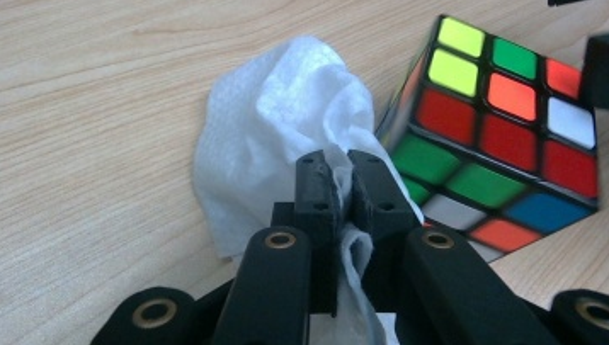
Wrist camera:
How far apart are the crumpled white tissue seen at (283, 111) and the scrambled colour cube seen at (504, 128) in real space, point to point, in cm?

6.1 cm.

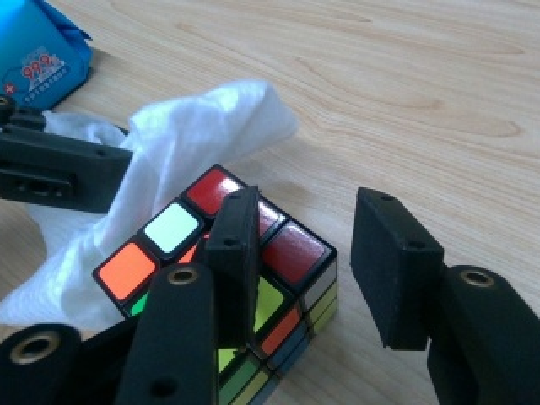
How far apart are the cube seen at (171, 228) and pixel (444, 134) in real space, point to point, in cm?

15.7 cm.

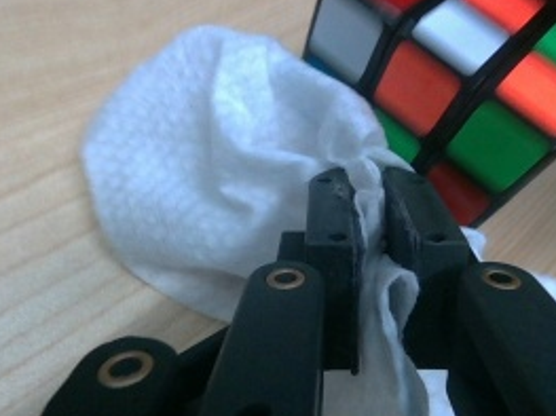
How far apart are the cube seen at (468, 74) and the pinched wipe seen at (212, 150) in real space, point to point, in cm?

5.5 cm.

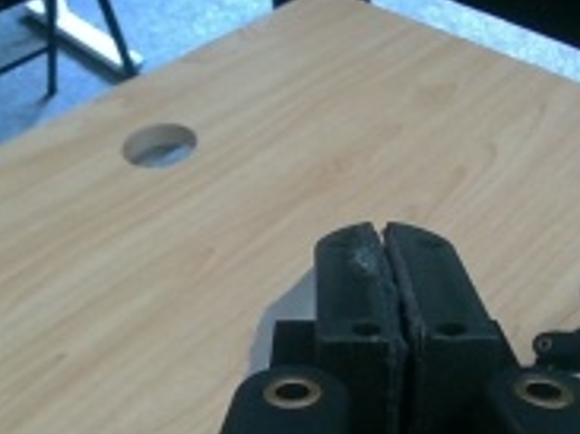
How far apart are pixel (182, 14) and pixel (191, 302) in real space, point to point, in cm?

168.8 cm.

